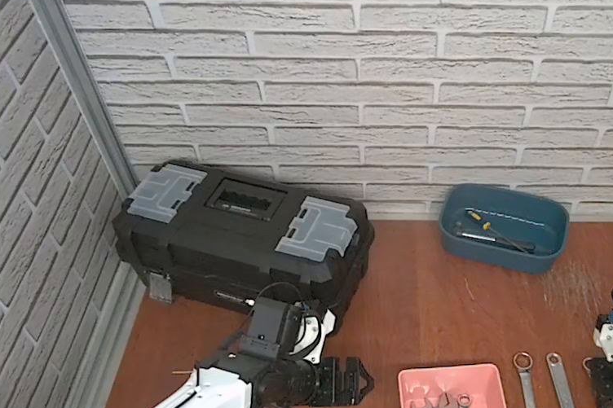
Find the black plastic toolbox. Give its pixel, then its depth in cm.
(273, 243), 94.2 cm
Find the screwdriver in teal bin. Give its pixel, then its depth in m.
(488, 225), 1.203 m
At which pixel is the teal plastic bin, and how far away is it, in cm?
(506, 227), 121.0 cm
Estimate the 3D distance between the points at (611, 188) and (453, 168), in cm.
32.7
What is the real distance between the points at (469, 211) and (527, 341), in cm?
31.7
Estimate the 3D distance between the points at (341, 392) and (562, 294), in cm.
51.7
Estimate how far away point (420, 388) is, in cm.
97.4
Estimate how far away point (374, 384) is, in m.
0.870
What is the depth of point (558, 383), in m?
0.984
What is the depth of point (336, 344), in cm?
104.3
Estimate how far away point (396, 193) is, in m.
1.223
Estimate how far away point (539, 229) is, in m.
1.195
